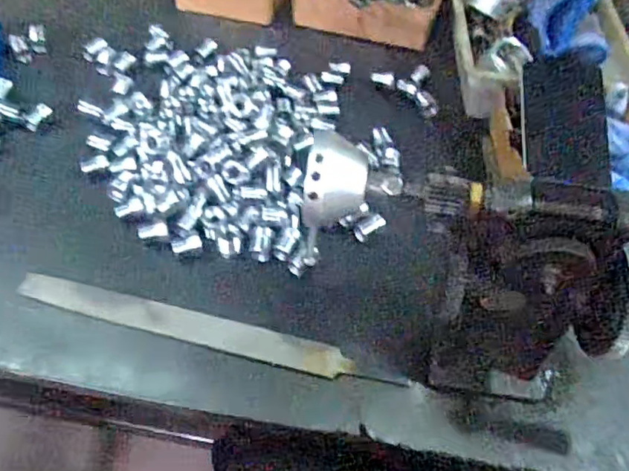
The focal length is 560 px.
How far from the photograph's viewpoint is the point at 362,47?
635mm

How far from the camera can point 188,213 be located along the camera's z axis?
47.1 centimetres

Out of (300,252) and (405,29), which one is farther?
(405,29)

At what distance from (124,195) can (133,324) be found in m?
0.12

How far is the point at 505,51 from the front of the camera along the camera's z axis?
0.56 meters

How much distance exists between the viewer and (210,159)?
47.8cm

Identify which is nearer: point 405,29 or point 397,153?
point 397,153

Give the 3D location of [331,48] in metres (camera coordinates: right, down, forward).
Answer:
(0.019, -0.209, 0.629)

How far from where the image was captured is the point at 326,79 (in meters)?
0.60

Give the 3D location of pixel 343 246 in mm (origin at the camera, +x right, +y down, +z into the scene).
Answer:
(24, 9, 473)

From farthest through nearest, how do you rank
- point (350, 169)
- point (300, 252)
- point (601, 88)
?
point (601, 88)
point (300, 252)
point (350, 169)

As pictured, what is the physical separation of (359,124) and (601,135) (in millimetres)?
225

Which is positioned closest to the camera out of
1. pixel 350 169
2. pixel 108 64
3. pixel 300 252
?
pixel 350 169

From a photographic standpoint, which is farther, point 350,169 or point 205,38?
point 205,38

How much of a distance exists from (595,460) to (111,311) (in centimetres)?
36.8

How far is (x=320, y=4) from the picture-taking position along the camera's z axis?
25.11 inches

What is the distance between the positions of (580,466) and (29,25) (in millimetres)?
678

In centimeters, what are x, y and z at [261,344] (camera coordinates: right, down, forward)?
(-4.0, 8.3, 42.7)

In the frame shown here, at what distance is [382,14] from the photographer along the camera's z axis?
63.7cm

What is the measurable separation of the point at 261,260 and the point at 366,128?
187mm

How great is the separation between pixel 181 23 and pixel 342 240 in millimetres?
352

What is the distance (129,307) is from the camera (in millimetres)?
429

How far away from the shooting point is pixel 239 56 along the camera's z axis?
1.972 feet
